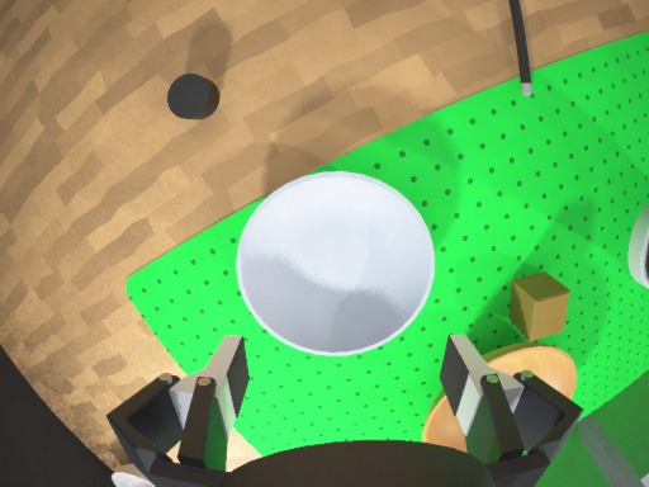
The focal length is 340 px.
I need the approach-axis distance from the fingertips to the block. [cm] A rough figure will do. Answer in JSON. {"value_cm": 6}
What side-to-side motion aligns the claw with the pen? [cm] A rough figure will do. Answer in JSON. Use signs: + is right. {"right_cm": 12}
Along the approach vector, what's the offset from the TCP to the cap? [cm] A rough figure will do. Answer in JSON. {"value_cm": 8}
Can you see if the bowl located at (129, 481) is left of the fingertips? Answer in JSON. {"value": true}
